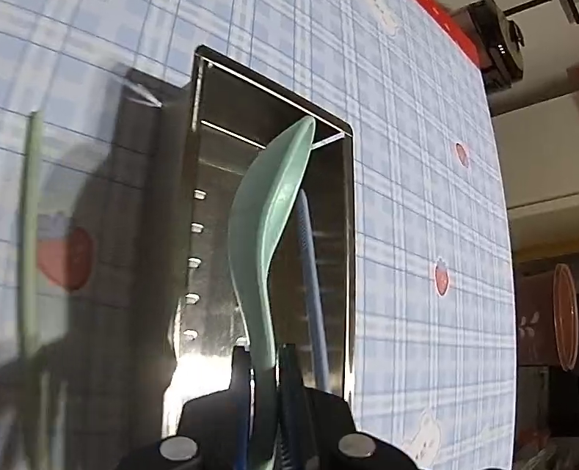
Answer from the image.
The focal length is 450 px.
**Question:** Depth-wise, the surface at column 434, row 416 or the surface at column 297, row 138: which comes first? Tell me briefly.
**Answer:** The surface at column 297, row 138 is nearer.

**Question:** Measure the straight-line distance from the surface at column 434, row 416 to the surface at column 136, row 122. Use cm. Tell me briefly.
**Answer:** 29.4 centimeters or so.

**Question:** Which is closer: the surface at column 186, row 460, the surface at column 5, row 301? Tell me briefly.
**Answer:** I'd say the surface at column 186, row 460.

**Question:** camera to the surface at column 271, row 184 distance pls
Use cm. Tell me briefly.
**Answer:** Roughly 12.1 centimeters.

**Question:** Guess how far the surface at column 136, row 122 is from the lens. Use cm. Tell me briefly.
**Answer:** About 18.7 centimeters.

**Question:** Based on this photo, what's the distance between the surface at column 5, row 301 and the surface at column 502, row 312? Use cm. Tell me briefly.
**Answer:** I'd say 47.2 centimeters.

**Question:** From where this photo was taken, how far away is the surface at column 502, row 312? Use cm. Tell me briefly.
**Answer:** 46.0 centimeters or so.

